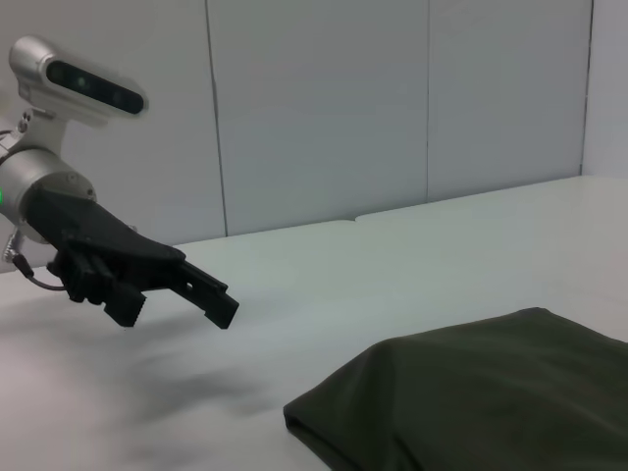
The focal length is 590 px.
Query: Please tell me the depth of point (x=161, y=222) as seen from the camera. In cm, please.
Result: The depth is 85.7 cm.
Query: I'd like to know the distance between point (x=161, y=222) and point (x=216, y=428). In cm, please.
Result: Roughly 51.7 cm in a straight line.
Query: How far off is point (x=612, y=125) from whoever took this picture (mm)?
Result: Estimated at 1176 mm.
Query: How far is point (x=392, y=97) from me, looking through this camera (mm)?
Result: Close to 994 mm.
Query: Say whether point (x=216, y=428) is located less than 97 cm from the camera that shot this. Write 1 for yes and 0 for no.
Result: 1
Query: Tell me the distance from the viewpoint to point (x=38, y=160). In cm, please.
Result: It's roughly 50.2 cm from the lens.
